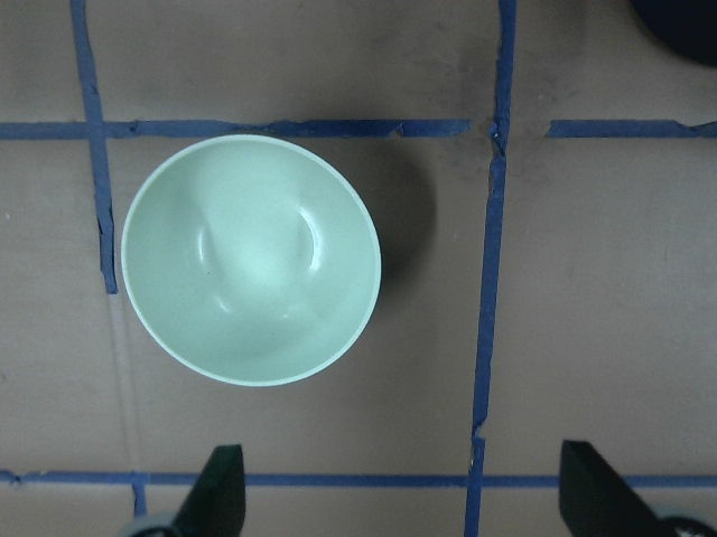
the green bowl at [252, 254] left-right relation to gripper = left
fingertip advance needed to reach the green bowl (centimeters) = 16
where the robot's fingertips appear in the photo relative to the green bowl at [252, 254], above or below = below
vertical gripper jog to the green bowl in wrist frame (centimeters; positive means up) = +5
